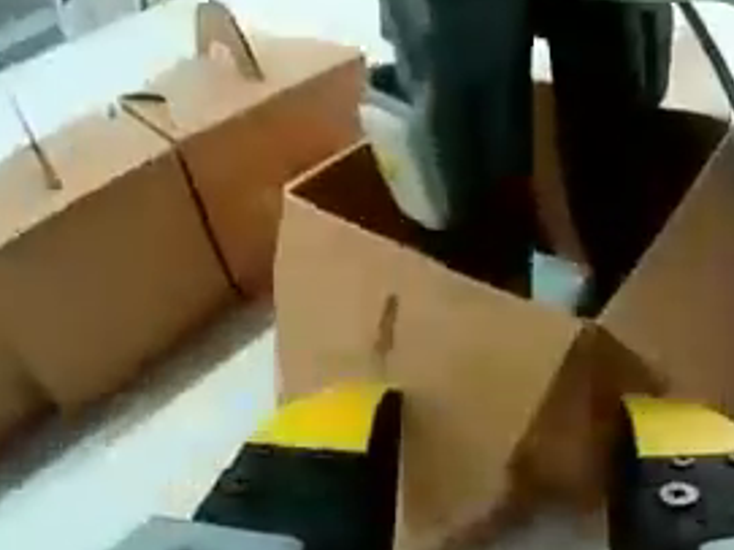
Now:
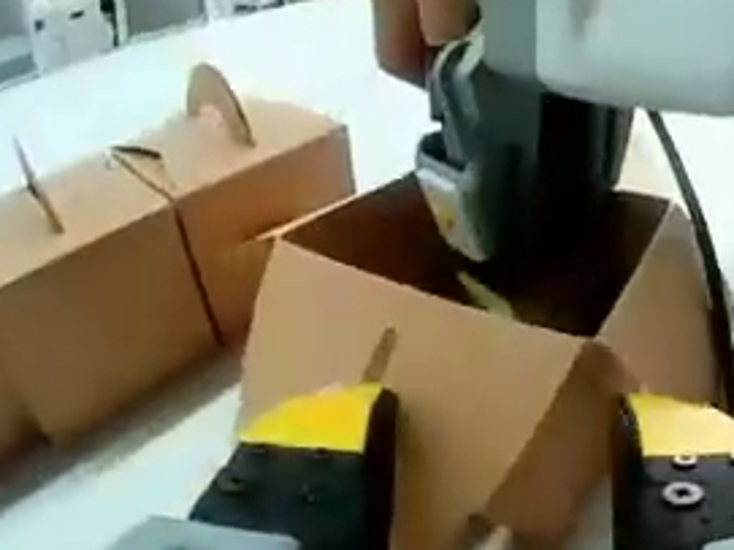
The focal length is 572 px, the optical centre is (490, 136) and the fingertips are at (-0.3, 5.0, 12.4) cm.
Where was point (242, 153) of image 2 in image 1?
[251, 88]
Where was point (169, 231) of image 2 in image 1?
[173, 176]
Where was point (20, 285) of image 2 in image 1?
[17, 246]
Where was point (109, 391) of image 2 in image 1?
[119, 355]
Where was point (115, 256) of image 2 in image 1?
[115, 206]
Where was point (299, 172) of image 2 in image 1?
[313, 105]
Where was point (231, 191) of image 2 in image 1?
[239, 128]
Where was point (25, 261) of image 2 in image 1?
[23, 220]
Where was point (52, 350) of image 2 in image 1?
[56, 314]
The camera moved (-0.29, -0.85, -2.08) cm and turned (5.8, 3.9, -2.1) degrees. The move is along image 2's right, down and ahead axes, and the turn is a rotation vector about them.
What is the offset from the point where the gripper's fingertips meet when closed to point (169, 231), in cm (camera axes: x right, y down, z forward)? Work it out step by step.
In image 1: (173, 176)
Lens distortion: too large to triangulate
Depth ≈ 20.3 cm
Right of the camera ≈ -13.0 cm
Down from the camera ≈ 3.9 cm
Offset = (right, down, depth) − fingertips = (-13.0, 3.9, 20.3) − (-0.3, 5.0, 12.4) = (-12.7, -1.1, 7.9) cm
Would closing now pinch that exact spot? no
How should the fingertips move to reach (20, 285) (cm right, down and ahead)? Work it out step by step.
In image 1: (17, 246)
Lens distortion: noticeable, but triangulation still works here
Corrected for the turn = (17, 246) rotated by (-5.8, -3.9, 2.1) degrees = (-71, 297)
Shift in x = -71 − 20 = -91 px
Pixels from centre = -71 − 490 = -561 px
Depth = (focal length × move right − pixels from centre × move ahead) ÷ shift = (572 × (-0.29) − (-561) × (-2.08)) ÷ (-91) = (-165.88 − 1166.88) ÷ (-91) = -1332.76 ÷ (-91) = 14.6 cm
Right of the camera ≈ -16.7 cm
Down from the camera ≈ 5.3 cm
Offset = (right, down, depth) − fingertips = (-16.7, 5.3, 14.6) − (-0.3, 5.0, 12.4) = (-16.4, 0.3, 2.2) cm
Would closing now pinch that exact spot? no
